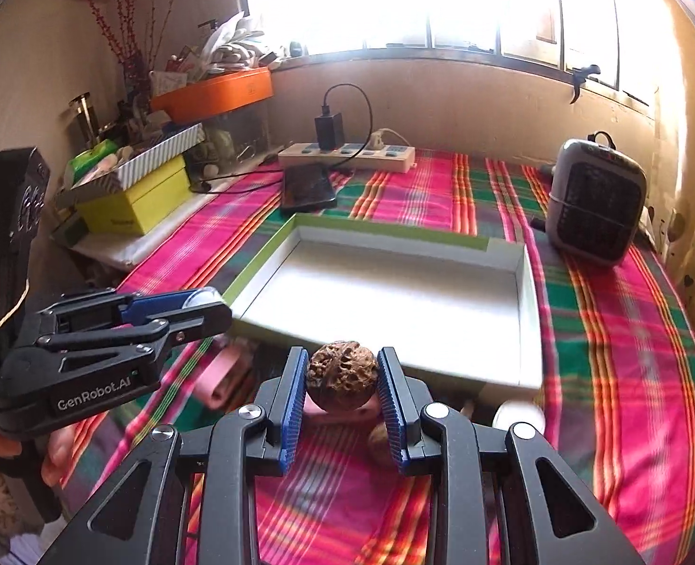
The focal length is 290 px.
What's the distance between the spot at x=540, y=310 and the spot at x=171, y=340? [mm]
280 mm

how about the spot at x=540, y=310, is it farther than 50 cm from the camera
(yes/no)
No

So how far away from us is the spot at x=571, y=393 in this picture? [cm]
16.1 cm

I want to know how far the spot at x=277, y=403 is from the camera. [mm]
83 mm

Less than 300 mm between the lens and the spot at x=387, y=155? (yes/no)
No

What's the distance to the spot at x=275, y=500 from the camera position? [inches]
5.4 in

